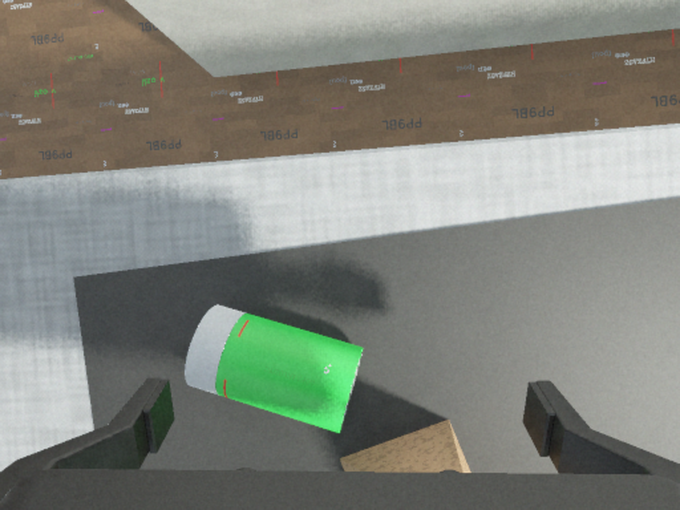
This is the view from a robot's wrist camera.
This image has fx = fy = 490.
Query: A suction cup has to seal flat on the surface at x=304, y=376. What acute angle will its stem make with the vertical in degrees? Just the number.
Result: 17
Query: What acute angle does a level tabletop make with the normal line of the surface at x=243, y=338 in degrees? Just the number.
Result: 49
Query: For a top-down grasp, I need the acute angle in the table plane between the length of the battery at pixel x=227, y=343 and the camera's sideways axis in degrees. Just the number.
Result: 15
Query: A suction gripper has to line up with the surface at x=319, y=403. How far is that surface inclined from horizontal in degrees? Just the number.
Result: 10
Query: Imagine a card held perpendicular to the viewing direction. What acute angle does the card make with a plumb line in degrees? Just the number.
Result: 83
